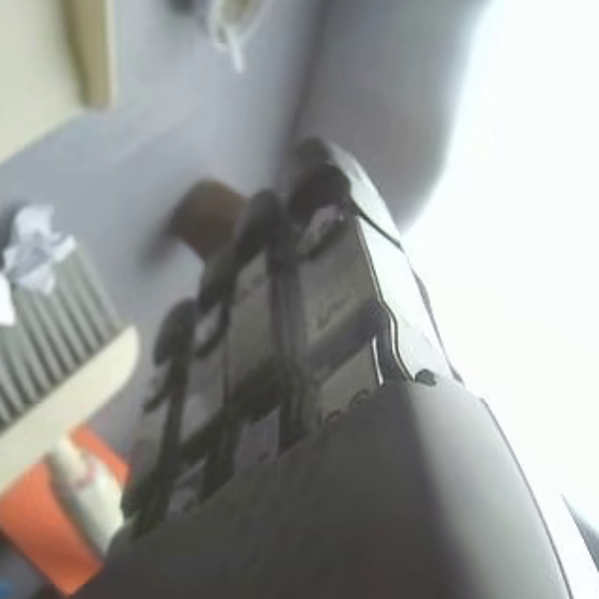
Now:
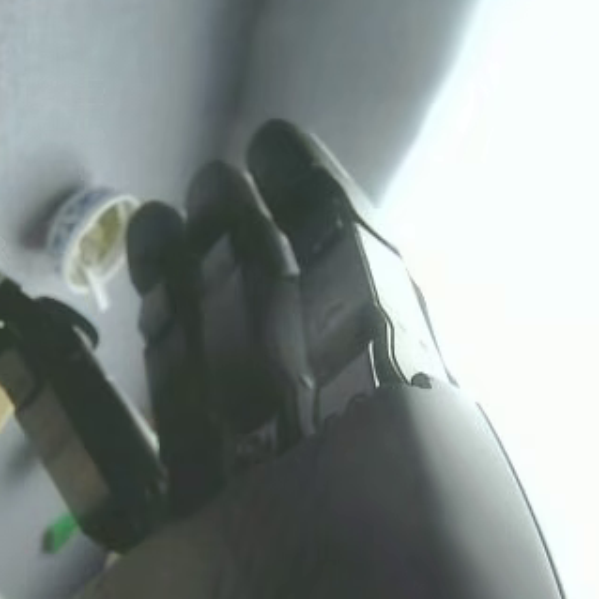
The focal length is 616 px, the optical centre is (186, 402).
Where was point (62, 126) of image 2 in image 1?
out of view
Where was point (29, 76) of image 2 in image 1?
out of view
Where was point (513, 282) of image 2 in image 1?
out of view
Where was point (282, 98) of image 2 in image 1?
out of view
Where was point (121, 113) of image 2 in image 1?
out of view
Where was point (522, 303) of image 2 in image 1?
out of view
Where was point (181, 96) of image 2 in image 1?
out of view
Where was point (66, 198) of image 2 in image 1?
out of view
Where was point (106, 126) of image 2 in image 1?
out of view
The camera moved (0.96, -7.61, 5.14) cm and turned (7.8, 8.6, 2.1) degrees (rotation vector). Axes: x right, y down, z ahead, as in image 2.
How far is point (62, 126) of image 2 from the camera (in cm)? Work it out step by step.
In image 1: out of view, so can't triangulate
Depth by eye ≈ 21.5 cm
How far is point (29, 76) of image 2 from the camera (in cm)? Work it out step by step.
In image 1: out of view, so can't triangulate
Depth by eye ≈ 18.9 cm
